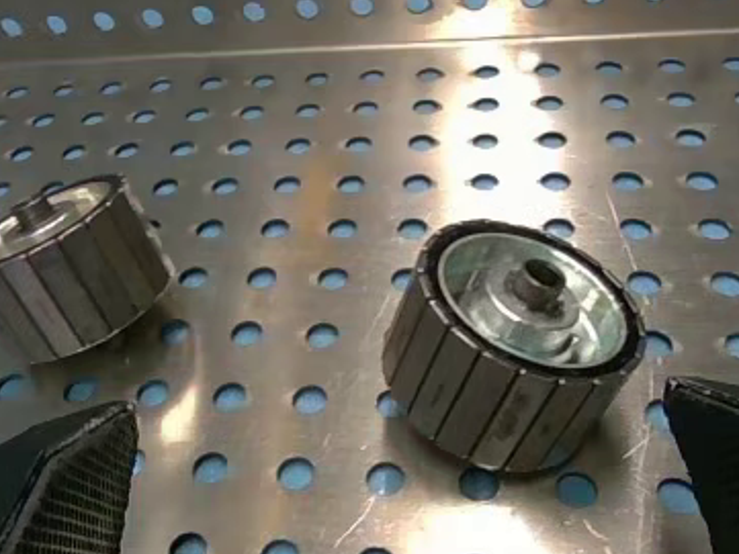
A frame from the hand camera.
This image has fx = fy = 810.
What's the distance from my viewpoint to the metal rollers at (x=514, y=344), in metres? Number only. 0.119
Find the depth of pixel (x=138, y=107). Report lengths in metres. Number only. 0.218
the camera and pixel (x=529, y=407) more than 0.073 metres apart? Yes.
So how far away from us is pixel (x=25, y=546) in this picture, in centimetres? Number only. 7.1
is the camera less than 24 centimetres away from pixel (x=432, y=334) Yes.
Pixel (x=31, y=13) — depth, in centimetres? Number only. 23.5
